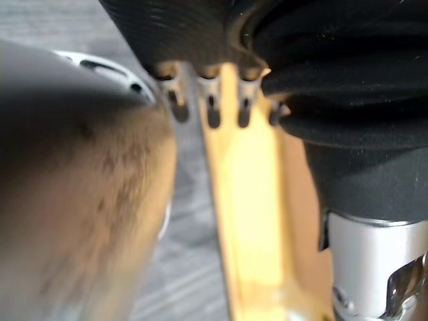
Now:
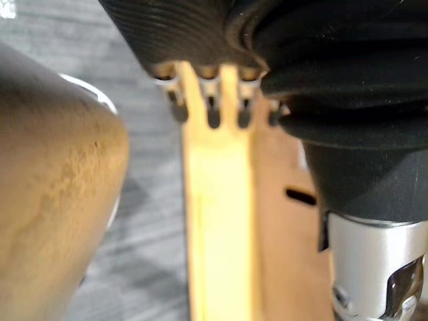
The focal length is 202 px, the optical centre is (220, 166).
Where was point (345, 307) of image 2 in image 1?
on the gripper
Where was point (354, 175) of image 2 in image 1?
on the gripper
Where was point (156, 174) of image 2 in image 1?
[183, 149]
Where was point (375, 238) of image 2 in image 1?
moved
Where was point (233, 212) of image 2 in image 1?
[266, 185]
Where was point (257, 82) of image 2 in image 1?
on the gripper
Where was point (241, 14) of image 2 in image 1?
on the gripper
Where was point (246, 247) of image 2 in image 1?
[280, 220]
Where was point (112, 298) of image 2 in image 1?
[155, 266]
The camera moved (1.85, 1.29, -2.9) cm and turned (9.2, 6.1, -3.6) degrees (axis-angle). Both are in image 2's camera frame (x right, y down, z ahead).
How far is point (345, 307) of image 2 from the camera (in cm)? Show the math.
Same point in image 1: it moves with the camera, so can't triangulate
Depth by eye ≈ 8.4 cm
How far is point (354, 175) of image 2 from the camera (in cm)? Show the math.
Same point in image 1: it moves with the camera, so can't triangulate
Depth by eye ≈ 6.5 cm
